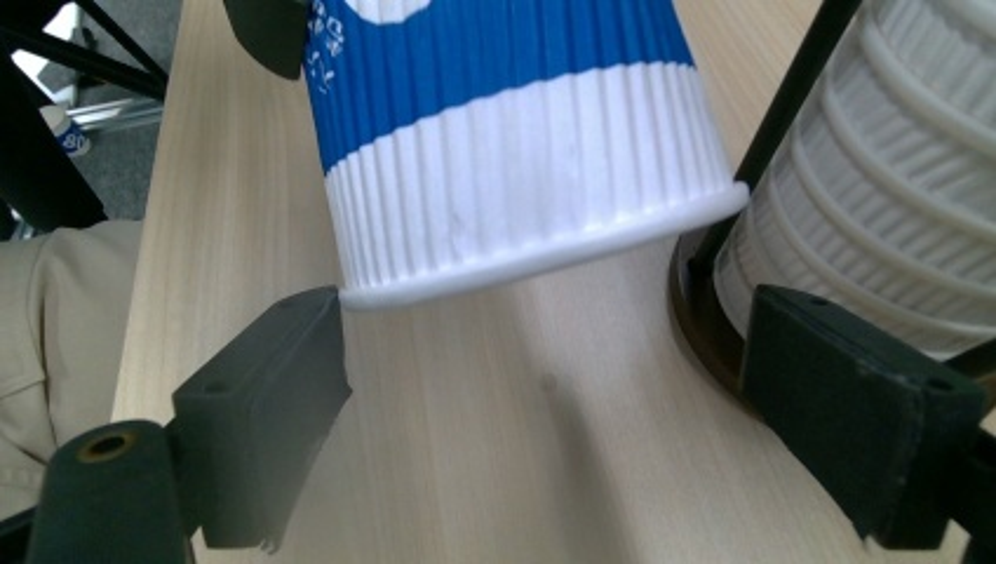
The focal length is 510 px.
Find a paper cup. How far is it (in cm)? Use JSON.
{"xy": [525, 156], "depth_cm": 6.2}
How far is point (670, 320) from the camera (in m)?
0.18
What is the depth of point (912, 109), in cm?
9.2
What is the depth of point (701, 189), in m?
0.06
